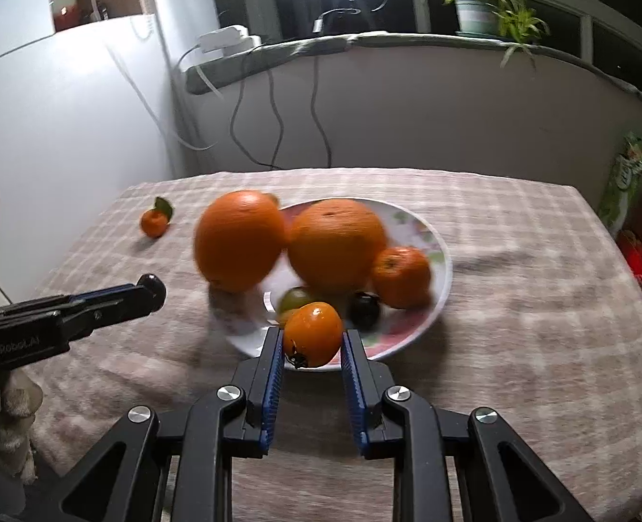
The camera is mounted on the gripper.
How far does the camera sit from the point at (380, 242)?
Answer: 19.8 cm
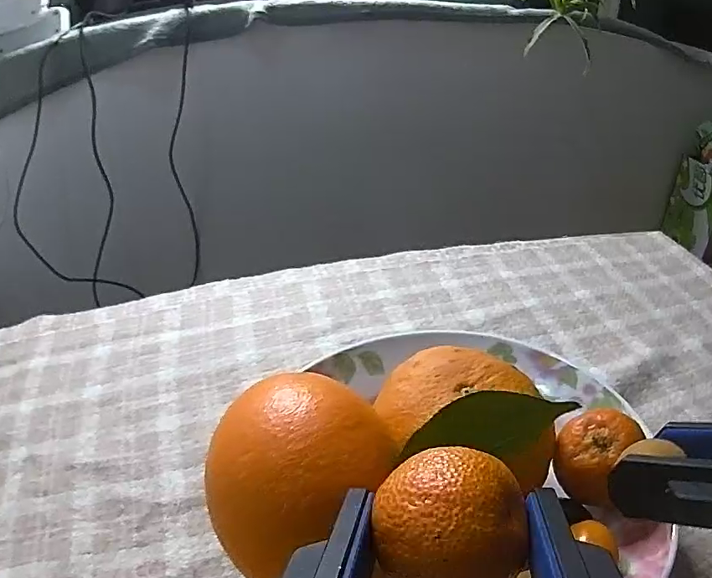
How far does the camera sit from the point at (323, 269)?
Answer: 38.6 cm
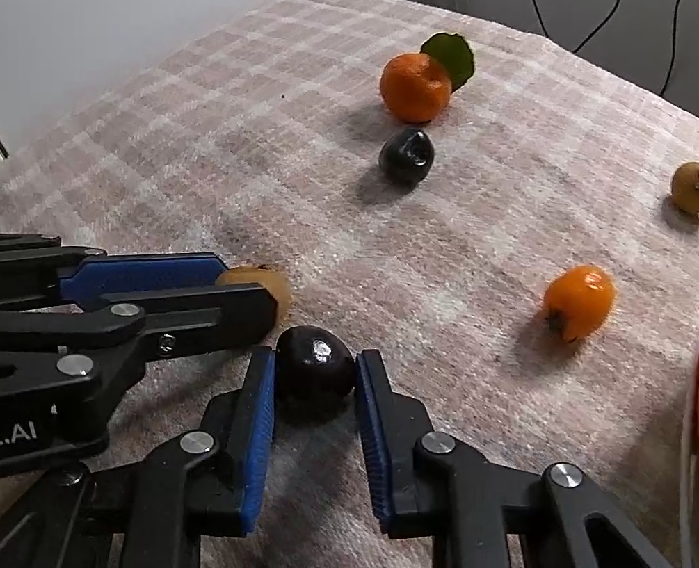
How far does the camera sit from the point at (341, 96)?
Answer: 23.0 cm
